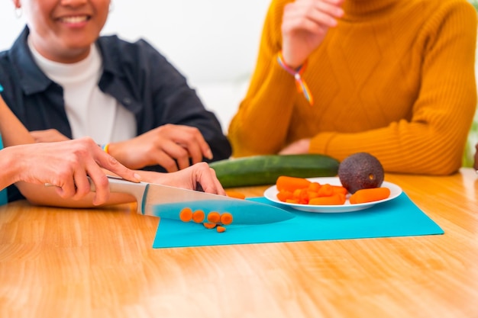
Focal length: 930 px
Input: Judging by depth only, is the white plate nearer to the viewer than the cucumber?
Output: yes
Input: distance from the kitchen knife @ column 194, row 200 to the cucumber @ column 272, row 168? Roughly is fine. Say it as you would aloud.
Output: one foot
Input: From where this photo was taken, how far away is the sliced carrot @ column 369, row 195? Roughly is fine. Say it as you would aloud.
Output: four feet
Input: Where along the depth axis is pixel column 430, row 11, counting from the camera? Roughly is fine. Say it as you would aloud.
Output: six feet
